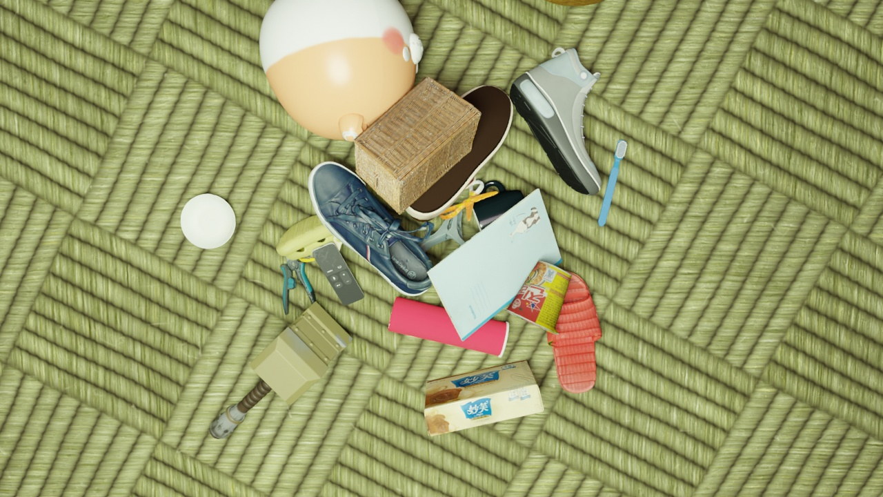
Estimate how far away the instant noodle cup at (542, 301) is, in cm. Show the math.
Opposite edges: (558, 267), (530, 322)
Physical size across the line of sight ≈ 11.3 cm
Apparent size = √((558 − 530)² + (322 − 267)²) = 62 px
Focal length ≈ 630 px
Depth = focal length × physical size / apparent size = 630 × 11.3 / 62 = 114.8 cm
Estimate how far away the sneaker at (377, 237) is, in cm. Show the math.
Opposite edges: (308, 178), (431, 285)
Physical size across the line of sight ≈ 28.1 cm
Apparent size = √((431 − 308)² + (285 − 178)²) = 163 px
Depth = focal length × physical size / apparent size = 630 × 28.1 / 163 = 108.6 cm
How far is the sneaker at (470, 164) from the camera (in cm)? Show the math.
Opposite edges: (493, 86), (427, 220)
Physical size across the line of sight ≈ 27.6 cm
Apparent size = √((493 − 427)² + (220 − 86)²) = 149 px
Depth = focal length × physical size / apparent size = 630 × 27.6 / 149 = 116.7 cm
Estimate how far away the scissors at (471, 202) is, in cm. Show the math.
Opposite edges: (442, 219), (482, 181)
Physical size across the line of sight ≈ 10.1 cm
Apparent size = √((482 − 442)² + (219 − 181)²) = 55 px
Depth = focal length × physical size / apparent size = 630 × 10.1 / 55 = 115.7 cm
